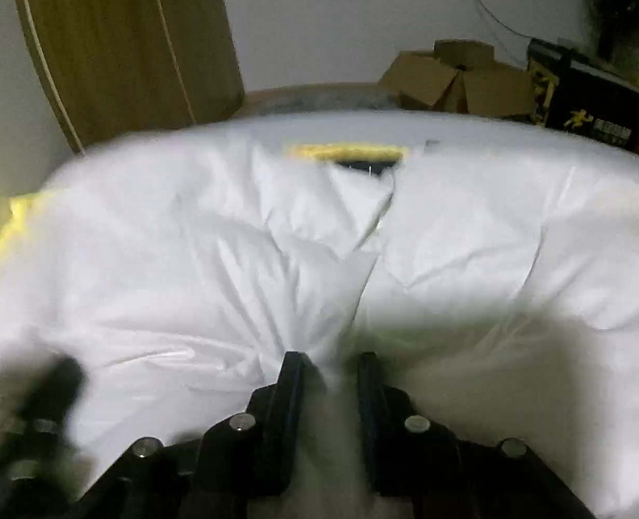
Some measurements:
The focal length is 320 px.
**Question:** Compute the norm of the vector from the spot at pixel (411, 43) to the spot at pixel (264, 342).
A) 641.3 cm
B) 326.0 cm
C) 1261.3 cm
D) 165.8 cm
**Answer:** D

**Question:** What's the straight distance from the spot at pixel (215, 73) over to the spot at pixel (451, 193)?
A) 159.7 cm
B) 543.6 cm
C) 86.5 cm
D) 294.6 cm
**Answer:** A

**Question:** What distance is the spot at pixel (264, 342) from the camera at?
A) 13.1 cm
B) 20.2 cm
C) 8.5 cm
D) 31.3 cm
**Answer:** A

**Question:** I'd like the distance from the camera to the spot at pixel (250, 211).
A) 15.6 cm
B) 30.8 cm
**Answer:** A

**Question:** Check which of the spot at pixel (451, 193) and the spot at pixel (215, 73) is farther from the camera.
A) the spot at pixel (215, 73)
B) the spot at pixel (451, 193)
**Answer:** A

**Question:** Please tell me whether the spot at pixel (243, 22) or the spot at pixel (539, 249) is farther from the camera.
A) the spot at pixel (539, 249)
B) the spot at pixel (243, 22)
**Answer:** B

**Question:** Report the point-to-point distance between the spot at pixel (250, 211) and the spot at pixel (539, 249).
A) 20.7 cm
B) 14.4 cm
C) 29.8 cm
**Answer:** B

